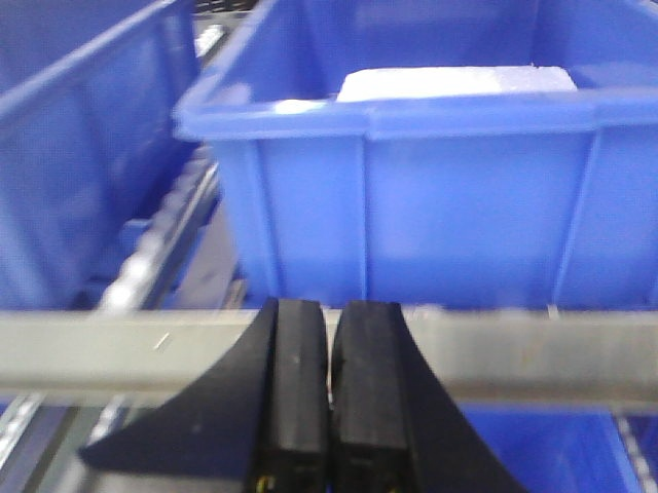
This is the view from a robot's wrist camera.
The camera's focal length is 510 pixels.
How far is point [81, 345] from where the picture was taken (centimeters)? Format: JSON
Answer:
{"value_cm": 38.8}
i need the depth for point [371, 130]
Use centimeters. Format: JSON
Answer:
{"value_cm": 29.4}
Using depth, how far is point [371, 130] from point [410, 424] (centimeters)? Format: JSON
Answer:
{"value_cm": 23.4}
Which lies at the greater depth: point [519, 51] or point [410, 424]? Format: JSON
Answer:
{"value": "point [519, 51]"}
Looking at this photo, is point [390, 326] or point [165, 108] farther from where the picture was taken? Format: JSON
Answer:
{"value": "point [165, 108]"}
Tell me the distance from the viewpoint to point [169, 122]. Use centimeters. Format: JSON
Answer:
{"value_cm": 62.0}
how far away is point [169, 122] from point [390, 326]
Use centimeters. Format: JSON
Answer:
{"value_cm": 57.0}
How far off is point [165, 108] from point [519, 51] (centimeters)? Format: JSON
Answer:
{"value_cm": 47.2}
